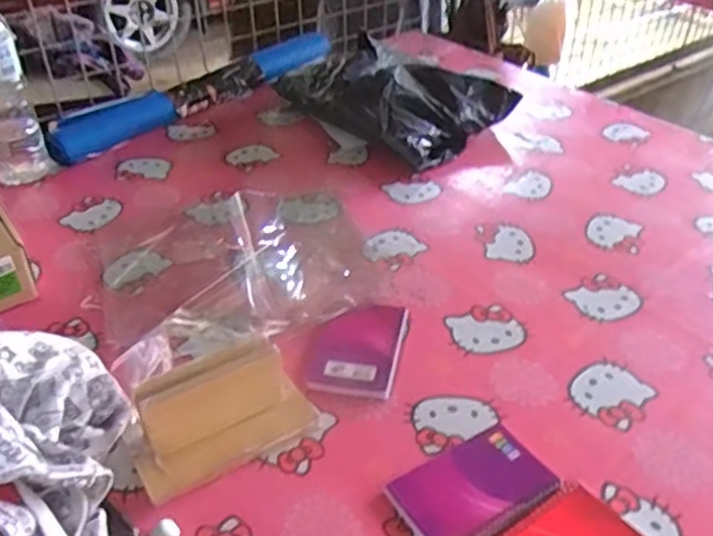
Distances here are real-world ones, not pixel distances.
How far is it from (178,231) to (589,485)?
22.65 inches

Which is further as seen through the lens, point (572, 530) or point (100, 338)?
point (100, 338)

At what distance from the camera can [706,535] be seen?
22.17 inches

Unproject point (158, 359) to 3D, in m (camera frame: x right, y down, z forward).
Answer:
(-0.189, 0.087, 0.666)

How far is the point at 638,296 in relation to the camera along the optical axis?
0.808m

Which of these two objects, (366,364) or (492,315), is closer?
(366,364)

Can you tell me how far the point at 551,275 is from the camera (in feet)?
2.757

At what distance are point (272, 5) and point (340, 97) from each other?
0.341 m

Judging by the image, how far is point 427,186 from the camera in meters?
1.007

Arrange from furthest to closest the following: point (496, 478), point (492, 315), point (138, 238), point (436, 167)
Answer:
point (436, 167)
point (138, 238)
point (492, 315)
point (496, 478)

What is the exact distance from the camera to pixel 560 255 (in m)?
0.872

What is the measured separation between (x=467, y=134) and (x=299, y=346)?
52.2cm

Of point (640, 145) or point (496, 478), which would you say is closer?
point (496, 478)

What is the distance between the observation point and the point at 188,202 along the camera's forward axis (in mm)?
991

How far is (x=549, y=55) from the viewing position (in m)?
1.758

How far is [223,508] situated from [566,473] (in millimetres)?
293

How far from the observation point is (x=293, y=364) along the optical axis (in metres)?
0.702

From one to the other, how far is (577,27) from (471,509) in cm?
171.8

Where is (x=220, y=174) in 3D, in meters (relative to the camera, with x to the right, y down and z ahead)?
(-0.201, -0.137, 1.028)

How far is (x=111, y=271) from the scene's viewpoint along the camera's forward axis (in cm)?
83.1

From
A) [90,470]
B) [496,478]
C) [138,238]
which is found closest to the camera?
[90,470]

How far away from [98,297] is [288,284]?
214 millimetres

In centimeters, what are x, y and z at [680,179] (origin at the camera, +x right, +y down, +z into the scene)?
(47.6, -13.0, 102.7)
